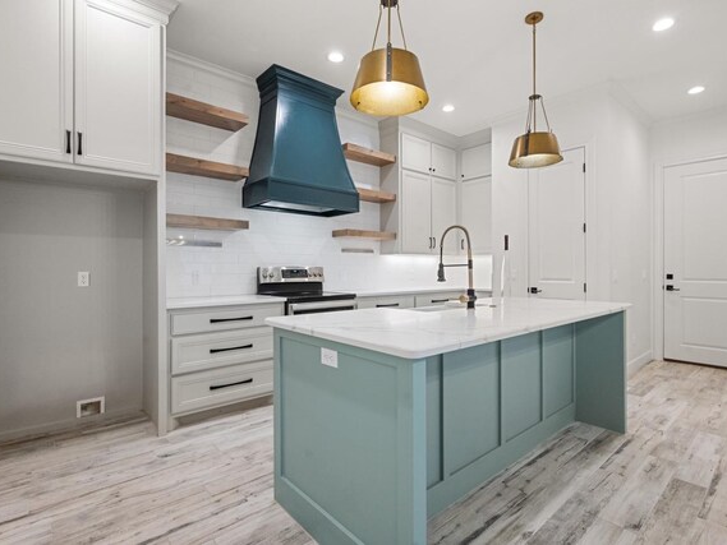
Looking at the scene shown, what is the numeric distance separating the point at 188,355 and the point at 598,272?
370 cm

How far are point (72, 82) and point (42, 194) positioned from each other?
0.83m

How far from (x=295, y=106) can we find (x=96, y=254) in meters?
2.09

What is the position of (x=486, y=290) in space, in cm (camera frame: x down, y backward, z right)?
(24, -556, 168)

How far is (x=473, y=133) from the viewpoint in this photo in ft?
17.3

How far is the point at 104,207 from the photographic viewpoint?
3.08 metres

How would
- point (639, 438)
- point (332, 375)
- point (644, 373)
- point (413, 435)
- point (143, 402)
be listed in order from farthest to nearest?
point (644, 373), point (143, 402), point (639, 438), point (332, 375), point (413, 435)

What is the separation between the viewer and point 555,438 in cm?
272

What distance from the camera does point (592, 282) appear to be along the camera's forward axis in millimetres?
3959

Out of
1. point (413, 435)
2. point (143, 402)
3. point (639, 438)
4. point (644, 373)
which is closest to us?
point (413, 435)

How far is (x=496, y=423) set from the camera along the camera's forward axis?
221 centimetres

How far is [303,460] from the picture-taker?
6.09ft

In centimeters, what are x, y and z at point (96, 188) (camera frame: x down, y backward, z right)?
(-62, -305, -195)

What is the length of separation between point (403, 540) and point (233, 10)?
3.27 metres

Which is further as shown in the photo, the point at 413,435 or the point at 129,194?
the point at 129,194

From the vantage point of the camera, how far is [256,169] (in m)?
3.71

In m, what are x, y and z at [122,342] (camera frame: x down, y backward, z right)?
(0.54, -3.19, -1.85)

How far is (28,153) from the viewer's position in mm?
2383

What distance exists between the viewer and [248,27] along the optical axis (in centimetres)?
307

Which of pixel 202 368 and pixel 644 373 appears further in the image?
pixel 644 373

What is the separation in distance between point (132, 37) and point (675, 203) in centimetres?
555

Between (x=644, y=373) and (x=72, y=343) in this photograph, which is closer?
(x=72, y=343)

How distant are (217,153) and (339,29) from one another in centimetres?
151
